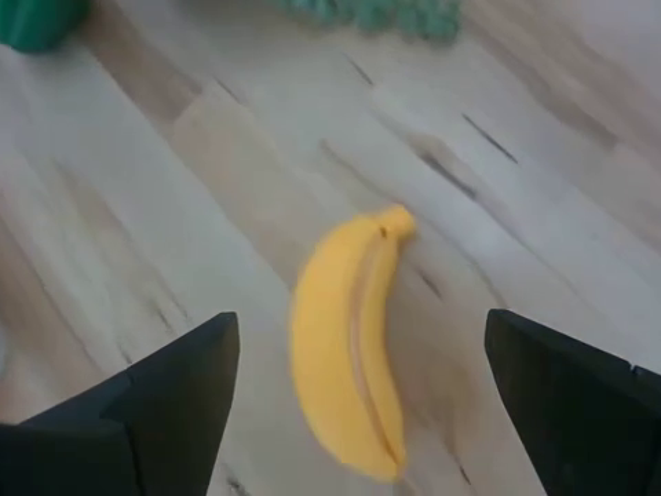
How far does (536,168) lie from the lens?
0.17m

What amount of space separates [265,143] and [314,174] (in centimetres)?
2.8

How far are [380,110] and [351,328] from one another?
3.69 inches

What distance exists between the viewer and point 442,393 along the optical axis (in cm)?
17.0

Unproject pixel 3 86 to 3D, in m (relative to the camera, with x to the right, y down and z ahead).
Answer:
(-0.187, -0.092, 0.249)

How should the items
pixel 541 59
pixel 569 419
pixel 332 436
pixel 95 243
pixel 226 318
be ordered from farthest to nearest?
pixel 95 243 > pixel 541 59 > pixel 332 436 > pixel 226 318 > pixel 569 419

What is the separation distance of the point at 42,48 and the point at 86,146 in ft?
0.18

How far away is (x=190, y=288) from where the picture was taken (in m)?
0.20

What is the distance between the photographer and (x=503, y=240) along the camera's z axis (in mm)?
171

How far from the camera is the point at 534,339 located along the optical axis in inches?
3.40

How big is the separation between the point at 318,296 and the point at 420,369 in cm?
5.2

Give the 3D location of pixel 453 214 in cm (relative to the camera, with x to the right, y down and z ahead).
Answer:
(4.8, -1.3, 17.7)

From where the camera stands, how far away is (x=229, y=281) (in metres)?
0.20

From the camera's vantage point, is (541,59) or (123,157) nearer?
(541,59)

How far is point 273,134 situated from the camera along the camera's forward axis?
20.1 cm

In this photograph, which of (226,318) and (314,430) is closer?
(226,318)

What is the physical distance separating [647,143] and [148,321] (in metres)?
0.22

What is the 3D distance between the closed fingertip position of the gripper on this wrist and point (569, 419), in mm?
47

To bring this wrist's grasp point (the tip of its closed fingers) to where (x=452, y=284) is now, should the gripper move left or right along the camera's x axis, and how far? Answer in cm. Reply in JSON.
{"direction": "right", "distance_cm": 3.9}

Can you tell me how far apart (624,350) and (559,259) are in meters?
0.04

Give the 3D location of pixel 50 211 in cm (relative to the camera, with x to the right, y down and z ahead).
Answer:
(-14.7, -1.9, 23.0)

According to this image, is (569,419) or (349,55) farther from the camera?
(349,55)

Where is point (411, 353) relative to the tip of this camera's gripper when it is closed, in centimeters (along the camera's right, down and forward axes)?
(2.3, 2.2, 6.5)

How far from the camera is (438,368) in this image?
0.562 ft

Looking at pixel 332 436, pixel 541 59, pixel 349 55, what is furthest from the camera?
pixel 349 55

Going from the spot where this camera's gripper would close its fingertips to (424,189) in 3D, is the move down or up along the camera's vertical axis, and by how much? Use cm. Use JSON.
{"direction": "up", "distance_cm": 4.3}

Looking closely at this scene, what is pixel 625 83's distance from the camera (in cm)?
16.6
